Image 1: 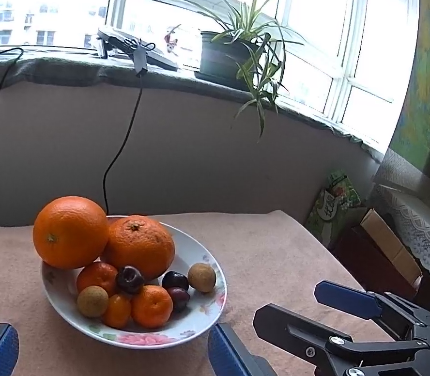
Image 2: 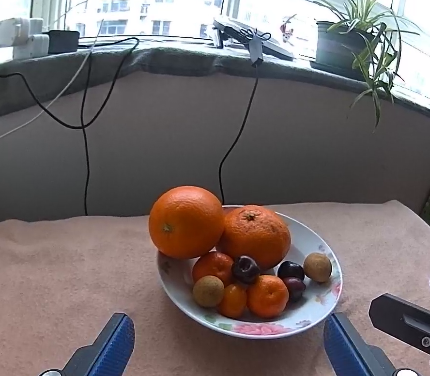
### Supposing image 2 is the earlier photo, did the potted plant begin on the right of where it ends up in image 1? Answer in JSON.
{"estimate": "yes"}

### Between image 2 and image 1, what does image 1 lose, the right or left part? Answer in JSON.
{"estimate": "left"}

